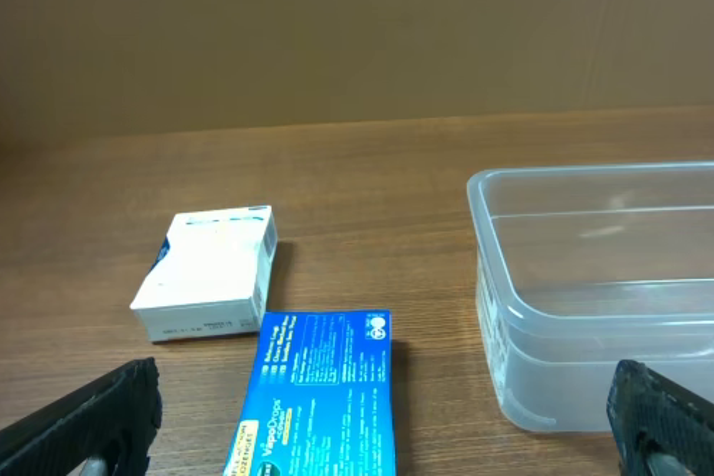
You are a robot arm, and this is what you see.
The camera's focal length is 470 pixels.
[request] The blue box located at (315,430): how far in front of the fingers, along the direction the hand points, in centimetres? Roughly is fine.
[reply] 9cm more.
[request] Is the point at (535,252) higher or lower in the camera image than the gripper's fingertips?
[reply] In the camera image, the point at (535,252) appears higher than the gripper's fingertips.
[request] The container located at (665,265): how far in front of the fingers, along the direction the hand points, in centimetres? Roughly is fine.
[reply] 22cm more.
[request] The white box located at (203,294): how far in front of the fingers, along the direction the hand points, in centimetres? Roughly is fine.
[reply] 18cm more.
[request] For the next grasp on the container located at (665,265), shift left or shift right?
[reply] My answer: right.
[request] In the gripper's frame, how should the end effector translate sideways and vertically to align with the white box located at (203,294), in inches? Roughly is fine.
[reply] Move the gripper 5in left and 4in down.
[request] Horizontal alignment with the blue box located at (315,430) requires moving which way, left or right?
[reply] I'm going with left.
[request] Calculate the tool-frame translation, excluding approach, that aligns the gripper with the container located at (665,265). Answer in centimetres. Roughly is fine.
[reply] The gripper should go 20cm right and 11cm down.
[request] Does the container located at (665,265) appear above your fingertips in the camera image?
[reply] Yes.
